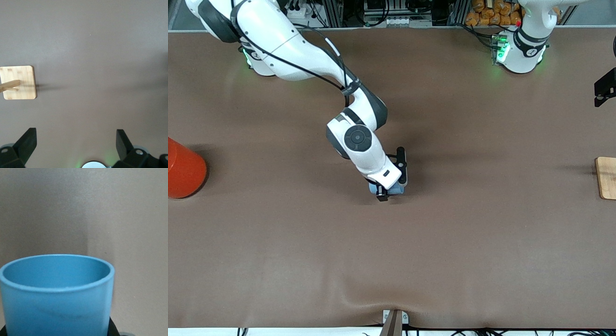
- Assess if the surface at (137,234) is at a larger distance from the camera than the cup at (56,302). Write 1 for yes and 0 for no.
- 1
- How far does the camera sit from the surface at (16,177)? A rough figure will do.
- roughly 176 millimetres
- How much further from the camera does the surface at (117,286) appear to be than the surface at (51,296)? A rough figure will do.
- roughly 102 millimetres
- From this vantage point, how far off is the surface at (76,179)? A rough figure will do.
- roughly 183 millimetres
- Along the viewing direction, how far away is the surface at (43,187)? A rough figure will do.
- roughly 179 millimetres
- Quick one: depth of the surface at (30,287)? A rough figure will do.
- roughly 83 millimetres
